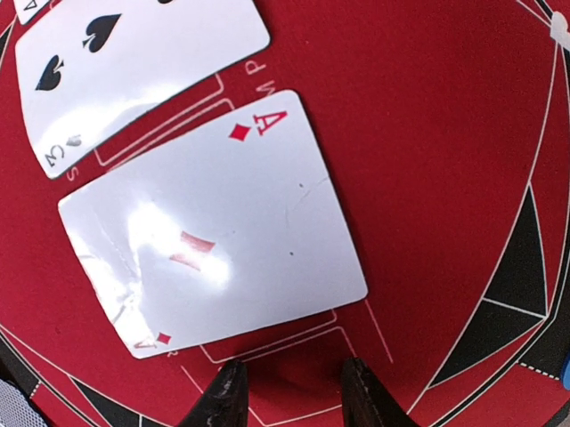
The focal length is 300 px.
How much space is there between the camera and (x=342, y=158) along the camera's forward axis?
0.078 meters

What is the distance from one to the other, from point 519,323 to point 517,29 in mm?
106

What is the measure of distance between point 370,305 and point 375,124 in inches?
2.07

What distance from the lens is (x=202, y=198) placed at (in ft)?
0.264

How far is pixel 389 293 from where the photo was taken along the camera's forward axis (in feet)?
0.280

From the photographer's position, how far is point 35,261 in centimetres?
8.9

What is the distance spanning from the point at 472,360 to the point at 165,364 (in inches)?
4.49

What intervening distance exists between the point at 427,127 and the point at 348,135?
0.89 inches

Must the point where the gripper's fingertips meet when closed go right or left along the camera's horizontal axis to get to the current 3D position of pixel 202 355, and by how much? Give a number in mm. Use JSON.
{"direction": "left", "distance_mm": 31}

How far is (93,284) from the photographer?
8.8 centimetres

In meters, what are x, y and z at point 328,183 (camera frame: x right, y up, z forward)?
(0.010, 0.007, 0.078)

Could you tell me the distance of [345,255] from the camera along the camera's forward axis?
0.268 ft

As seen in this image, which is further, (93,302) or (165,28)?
(93,302)

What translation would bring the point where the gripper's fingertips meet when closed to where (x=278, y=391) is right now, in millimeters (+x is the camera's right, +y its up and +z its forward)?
(-5, -9, 2)

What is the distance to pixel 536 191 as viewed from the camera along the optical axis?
7.8 centimetres

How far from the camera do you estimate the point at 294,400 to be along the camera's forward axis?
0.095 meters

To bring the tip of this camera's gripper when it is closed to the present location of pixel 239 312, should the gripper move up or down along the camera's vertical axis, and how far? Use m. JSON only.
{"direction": "up", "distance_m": 0.024}

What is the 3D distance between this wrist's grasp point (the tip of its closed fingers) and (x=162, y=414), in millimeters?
63

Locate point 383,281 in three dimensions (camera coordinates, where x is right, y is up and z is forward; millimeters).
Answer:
(28, -21, 85)

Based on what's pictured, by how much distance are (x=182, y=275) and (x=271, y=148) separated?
0.149 feet

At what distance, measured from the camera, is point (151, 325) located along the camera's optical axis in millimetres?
90

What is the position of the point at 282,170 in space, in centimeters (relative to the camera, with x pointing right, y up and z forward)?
(-0.2, 1.1, 7.8)

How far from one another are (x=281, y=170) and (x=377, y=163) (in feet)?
0.084
